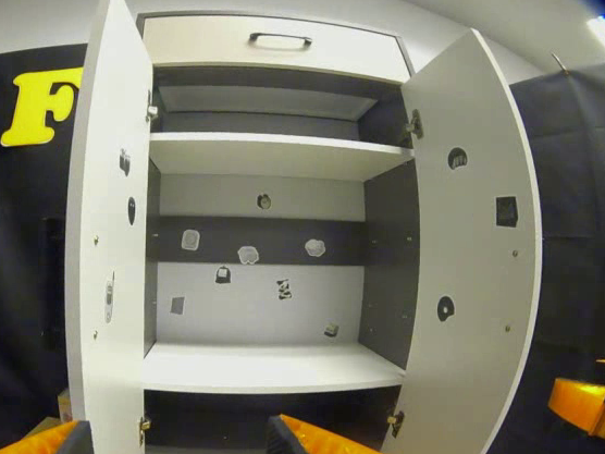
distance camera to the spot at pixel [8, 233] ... 24.0 inches
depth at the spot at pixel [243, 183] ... 28.4 inches
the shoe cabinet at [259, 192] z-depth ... 28.6 inches
